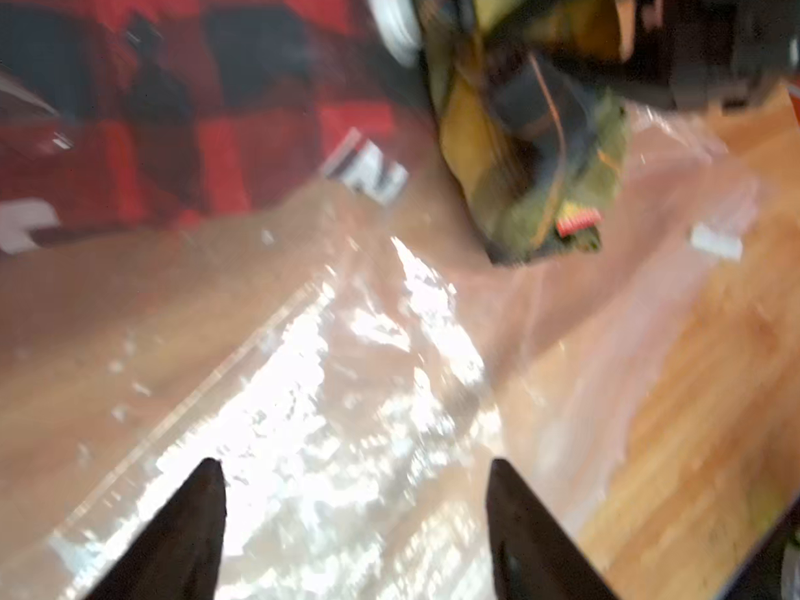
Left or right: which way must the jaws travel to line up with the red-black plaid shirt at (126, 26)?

Left.

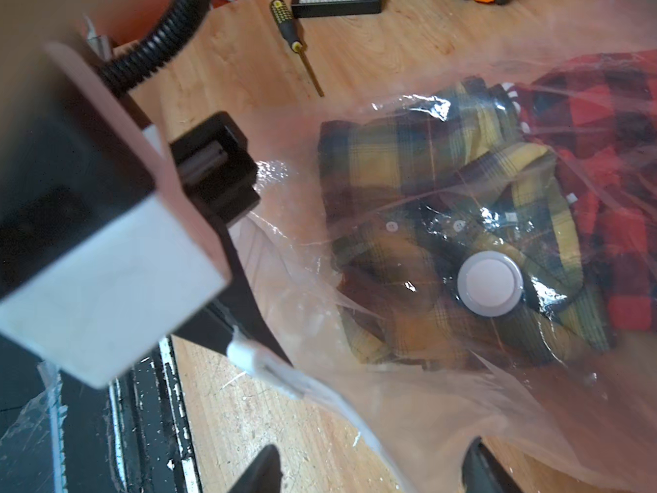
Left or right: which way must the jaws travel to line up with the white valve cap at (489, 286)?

Right.

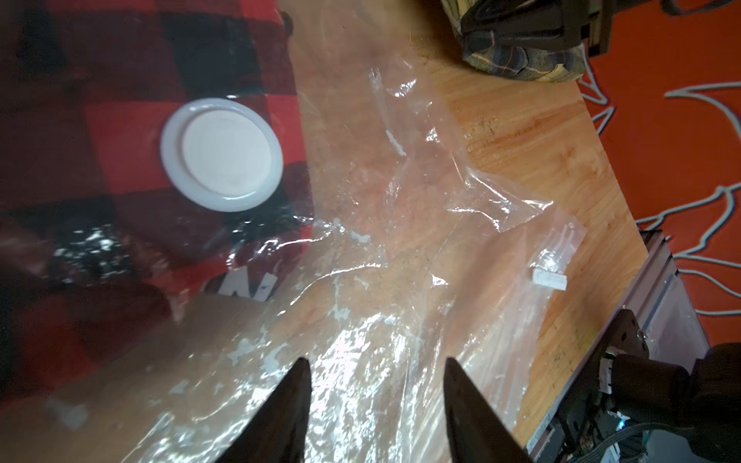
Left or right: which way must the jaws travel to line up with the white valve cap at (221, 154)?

Left.

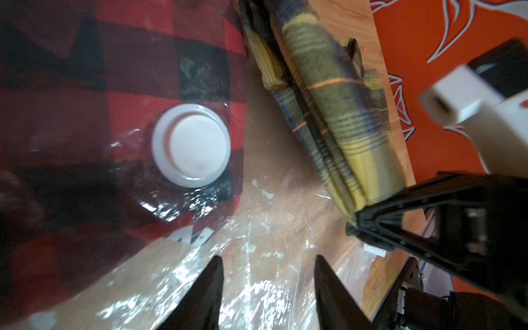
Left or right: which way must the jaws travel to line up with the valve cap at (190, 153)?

Left.

